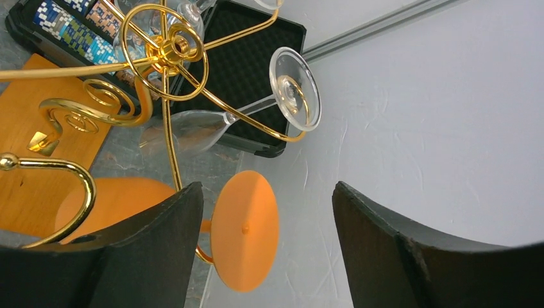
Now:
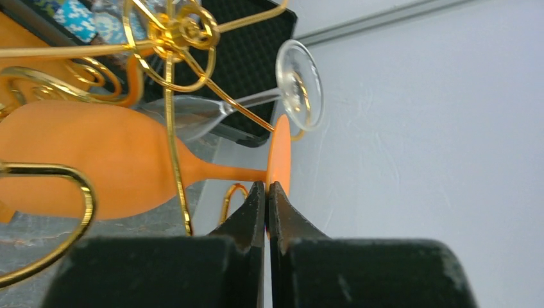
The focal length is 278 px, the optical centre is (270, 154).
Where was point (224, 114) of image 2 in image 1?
[228, 124]
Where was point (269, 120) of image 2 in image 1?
[284, 130]
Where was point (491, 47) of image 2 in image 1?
[510, 33]
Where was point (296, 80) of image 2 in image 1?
[291, 84]
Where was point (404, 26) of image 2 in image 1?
[415, 24]
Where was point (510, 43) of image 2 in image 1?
[531, 25]
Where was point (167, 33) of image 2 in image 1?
[161, 51]
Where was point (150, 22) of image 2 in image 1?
[147, 43]
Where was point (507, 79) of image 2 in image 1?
[530, 62]
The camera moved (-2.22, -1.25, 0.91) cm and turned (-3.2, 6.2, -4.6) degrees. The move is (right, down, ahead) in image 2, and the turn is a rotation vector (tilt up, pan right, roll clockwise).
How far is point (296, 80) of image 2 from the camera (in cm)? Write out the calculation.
Match in image 1: (291, 84)
Lens distortion: small
With the camera's turn undone = (291, 84) rotated by (3.2, -6.2, 4.6) degrees = (267, 68)
Disparity in x = 267 - 296 = -29 px
Pixels from centre = 267 - 270 = -3 px
Depth = (focal length × move right - pixels from centre × move ahead) / disparity = (278 × (-2.22) - (-3) × 0.91) / (-29) = (-617.16 - (-2.73)) / (-29) = -614.43 / (-29) = 21.2 cm
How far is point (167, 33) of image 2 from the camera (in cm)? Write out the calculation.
Match in image 1: (161, 51)
Lens distortion: small
With the camera's turn undone = (161, 51) rotated by (3.2, -6.2, 4.6) degrees = (132, 17)
Disparity in x = 132 - 167 = -35 px
Pixels from centre = 132 - 270 = -138 px
Depth = (focal length × move right - pixels from centre × move ahead) / disparity = (278 × (-2.22) - (-138) × 0.91) / (-35) = (-617.16 - (-125.58)) / (-35) = -491.58 / (-35) = 14.0 cm
